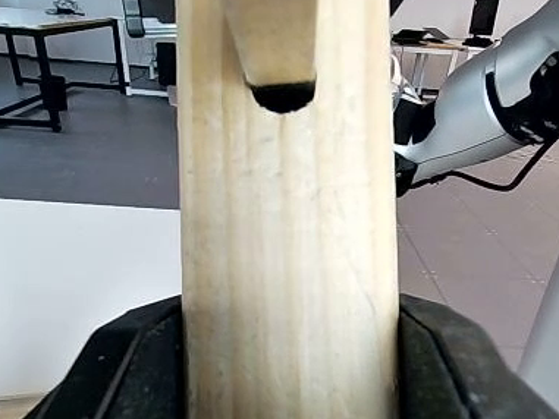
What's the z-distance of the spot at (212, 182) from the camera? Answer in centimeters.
8.5 cm
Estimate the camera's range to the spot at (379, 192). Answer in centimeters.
8.5 cm
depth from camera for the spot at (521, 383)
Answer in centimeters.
5.9 cm
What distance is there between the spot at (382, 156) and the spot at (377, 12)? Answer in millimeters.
28 mm
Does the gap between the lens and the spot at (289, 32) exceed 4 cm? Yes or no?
yes
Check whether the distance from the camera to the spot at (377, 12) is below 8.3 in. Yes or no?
yes
